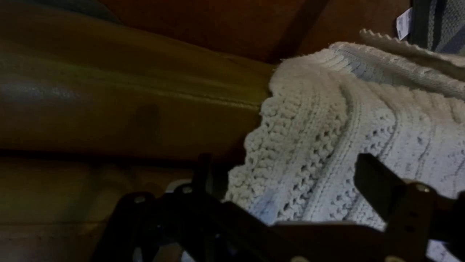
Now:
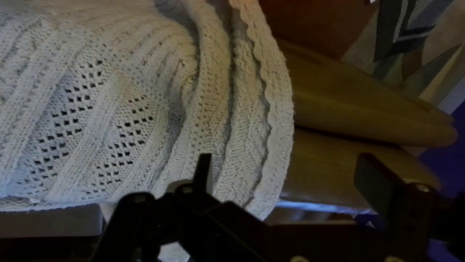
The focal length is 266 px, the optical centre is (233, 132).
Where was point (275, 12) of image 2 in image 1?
hidden
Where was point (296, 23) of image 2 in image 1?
hidden
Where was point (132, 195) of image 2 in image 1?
on the gripper
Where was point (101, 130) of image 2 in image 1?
hidden
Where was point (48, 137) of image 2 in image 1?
hidden
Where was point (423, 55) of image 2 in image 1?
hidden
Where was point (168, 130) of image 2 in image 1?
hidden
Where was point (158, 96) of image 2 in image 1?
hidden
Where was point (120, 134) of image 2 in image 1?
hidden
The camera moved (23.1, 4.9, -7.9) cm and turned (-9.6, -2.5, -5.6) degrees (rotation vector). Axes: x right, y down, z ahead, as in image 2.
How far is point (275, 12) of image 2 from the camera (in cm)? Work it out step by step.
In image 1: hidden, so can't triangulate
Estimated depth ≈ 104.0 cm
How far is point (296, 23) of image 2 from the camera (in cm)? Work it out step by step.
In image 1: hidden, so can't triangulate
Estimated depth ≈ 109.7 cm
